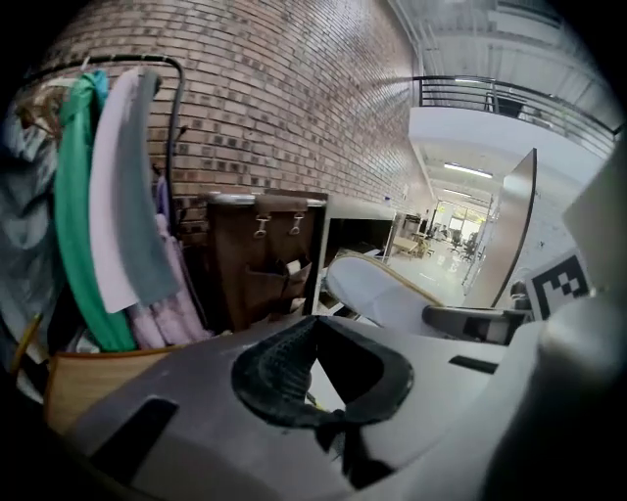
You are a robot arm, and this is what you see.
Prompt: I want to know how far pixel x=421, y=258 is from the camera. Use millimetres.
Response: approximately 3819 mm

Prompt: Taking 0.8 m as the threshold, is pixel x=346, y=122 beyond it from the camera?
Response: yes

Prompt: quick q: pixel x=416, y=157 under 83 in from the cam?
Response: no

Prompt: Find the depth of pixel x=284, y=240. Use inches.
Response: approximately 17 in

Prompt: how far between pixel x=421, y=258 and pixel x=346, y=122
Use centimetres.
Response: approximately 425 cm

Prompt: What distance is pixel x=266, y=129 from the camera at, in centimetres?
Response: approximately 68 cm

